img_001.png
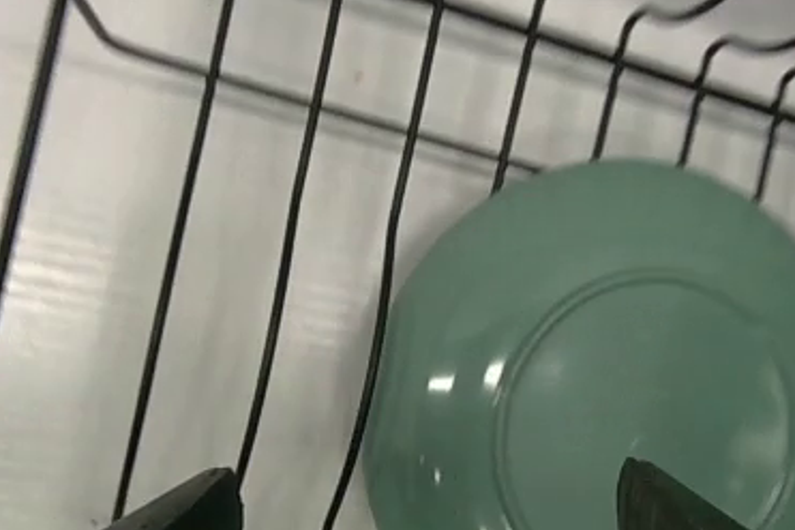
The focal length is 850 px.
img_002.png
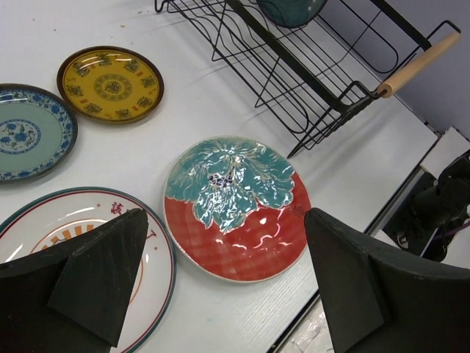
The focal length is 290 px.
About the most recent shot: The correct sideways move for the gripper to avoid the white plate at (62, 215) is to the right.
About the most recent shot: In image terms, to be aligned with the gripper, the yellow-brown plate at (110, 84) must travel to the right.
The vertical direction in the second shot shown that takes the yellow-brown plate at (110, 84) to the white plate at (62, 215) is down.
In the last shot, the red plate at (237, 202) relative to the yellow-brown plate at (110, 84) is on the right.
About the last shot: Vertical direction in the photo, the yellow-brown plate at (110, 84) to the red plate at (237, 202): down.
